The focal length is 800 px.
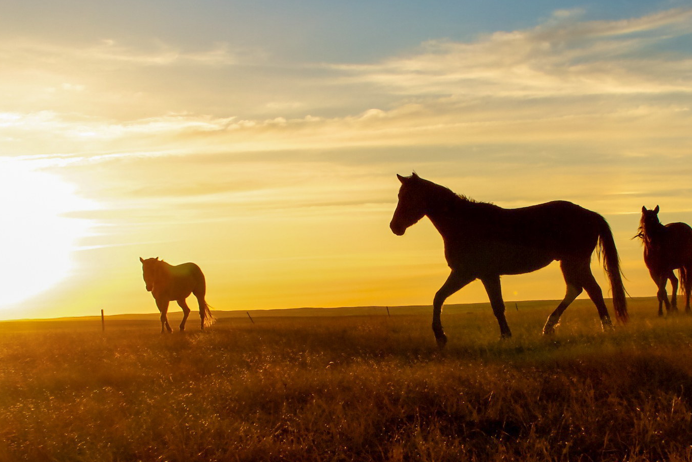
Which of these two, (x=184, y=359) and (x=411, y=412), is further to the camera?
(x=184, y=359)

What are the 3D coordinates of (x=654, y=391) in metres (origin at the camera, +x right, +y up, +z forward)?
(2.76, -1.43, 6.91)

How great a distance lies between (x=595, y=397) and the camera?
694 cm

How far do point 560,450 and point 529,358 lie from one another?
4.51m

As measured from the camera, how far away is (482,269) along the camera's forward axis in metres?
12.9

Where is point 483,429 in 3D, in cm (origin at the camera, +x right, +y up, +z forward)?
(111, -161, 634)

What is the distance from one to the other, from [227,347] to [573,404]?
383 inches

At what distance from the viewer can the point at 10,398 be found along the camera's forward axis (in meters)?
10.3

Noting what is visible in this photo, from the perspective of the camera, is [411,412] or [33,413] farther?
[33,413]

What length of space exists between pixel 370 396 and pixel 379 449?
1.75m

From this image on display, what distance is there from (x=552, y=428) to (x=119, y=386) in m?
6.65

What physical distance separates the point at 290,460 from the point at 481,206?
8.26 meters

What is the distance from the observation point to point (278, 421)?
6903mm

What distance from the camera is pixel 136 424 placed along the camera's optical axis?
23.9 feet

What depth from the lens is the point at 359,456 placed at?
18.7ft

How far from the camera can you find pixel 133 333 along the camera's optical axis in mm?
25797

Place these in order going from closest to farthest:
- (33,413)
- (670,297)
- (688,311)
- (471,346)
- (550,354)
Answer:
1. (33,413)
2. (550,354)
3. (471,346)
4. (688,311)
5. (670,297)

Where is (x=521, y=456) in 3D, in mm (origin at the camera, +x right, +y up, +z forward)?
(1219, -1564, 5409)

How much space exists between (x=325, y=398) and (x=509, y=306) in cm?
5543

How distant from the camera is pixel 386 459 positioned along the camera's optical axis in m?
5.61

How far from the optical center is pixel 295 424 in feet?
22.0

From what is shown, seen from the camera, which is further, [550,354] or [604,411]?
[550,354]

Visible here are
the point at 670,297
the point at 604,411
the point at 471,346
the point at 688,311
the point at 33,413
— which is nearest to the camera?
the point at 604,411
